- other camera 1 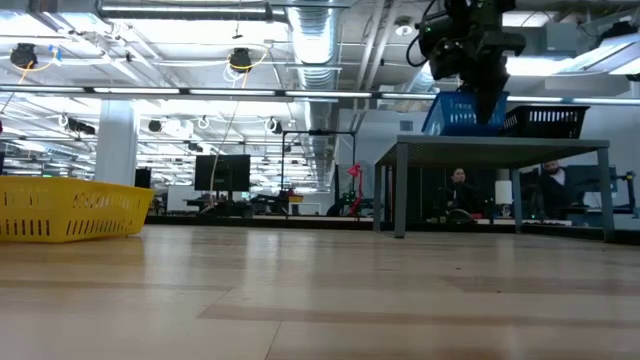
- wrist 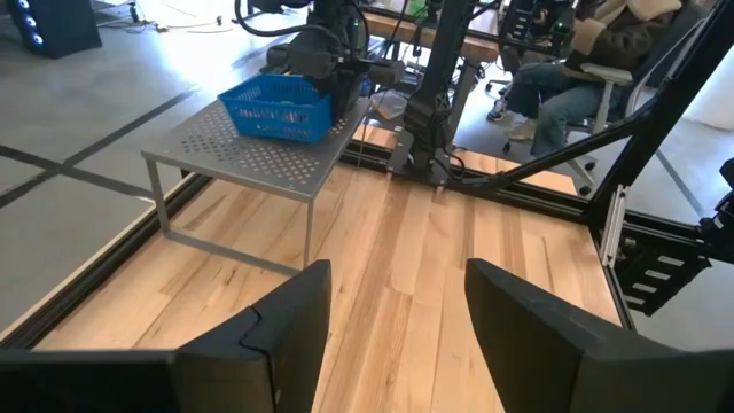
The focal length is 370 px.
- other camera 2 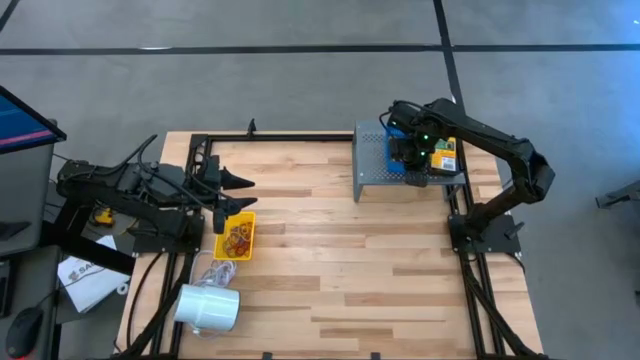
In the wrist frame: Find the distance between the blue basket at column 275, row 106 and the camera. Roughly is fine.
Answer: The z-distance from the camera to the blue basket at column 275, row 106 is 49 cm.
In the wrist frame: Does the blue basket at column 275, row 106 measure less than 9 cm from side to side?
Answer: no
